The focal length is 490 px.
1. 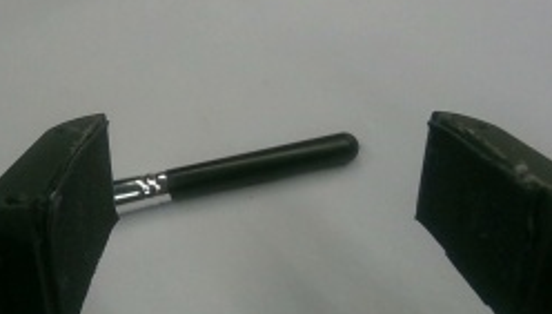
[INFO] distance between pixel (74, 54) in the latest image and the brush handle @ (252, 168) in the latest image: 12.6 cm
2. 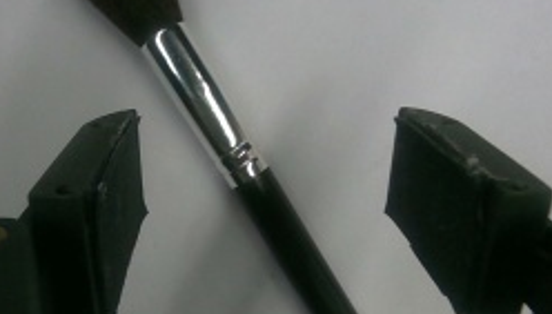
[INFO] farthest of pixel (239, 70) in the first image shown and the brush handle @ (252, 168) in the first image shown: pixel (239, 70) in the first image shown
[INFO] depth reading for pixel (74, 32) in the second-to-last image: 25.4 cm
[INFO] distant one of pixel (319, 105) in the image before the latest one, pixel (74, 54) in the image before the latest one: pixel (74, 54) in the image before the latest one
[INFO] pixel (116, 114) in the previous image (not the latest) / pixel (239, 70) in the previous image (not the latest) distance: 6.0 cm
